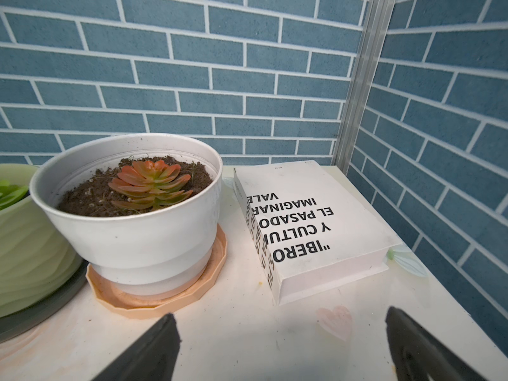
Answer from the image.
Sideways, where's the white book near (323, 242) compared to the fingertips? 5.3 centimetres to the right
How far must I push the gripper forward so the fingertips line up with the succulent near (148, 181)? 11.2 centimetres
How far laterally do the gripper fingers have to travel to be aligned with the succulent near (148, 181)? 11.6 centimetres to the left
how far forward along the tool axis is the wide white pot near (148, 251) relative to the finger tips 6.2 centimetres
Is the pale green pot near (23, 258) positioned to the left or right of the gripper in this frame? left
